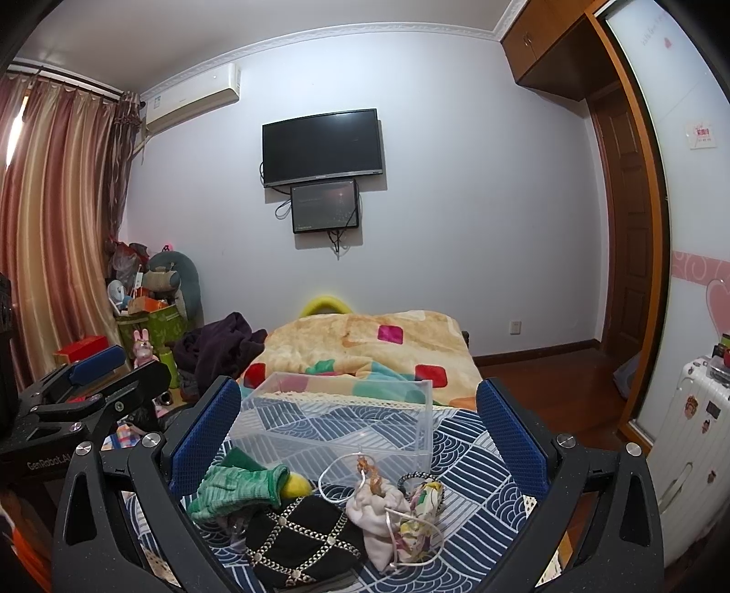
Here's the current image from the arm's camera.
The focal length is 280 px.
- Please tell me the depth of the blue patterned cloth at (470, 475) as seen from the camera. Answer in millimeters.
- 276 millimeters
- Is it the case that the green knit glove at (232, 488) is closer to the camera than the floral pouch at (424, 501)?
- no
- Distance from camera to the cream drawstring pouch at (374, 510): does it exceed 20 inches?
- no
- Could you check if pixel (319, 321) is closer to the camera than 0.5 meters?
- no
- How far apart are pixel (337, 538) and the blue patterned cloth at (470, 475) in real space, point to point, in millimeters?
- 180 millimeters
